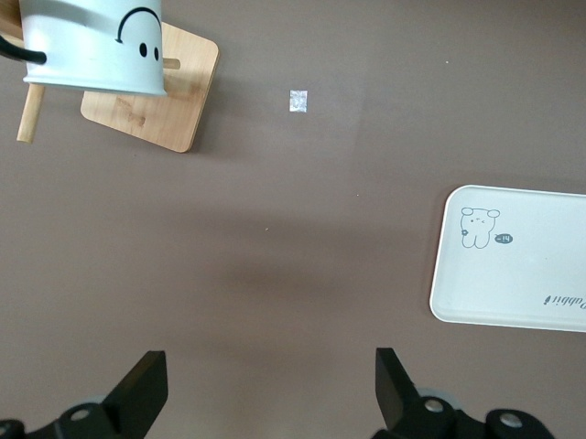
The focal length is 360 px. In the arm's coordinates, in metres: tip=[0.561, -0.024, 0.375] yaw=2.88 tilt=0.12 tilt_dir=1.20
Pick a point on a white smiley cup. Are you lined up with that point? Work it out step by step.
White smiley cup: pixel (84, 45)
Going straight down, the gripper lands at: (292, 212)
Offset right in the image ≈ -0.123 m
Offset up in the image ≈ 0.163 m
Image right, in the arm's axes = (cos(yaw), sin(yaw)) = (cos(2.88), sin(2.88)) = (-0.966, 0.259)
Image up, in the arm's axes = (-sin(yaw), cos(yaw)) = (-0.259, -0.966)
Move = offset right × image right + offset up × image up = -0.123 × (-0.966, 0.259) + 0.163 × (-0.259, -0.966) = (0.077, -0.189) m
Target = tip + move = (0.561, -0.024) + (0.077, -0.189) = (0.638, -0.213) m
Distance to move = √(0.077² + (-0.189)²) = 0.204 m
Lined up (within 0.02 m)? 0.204 ≥ 0.02, so no
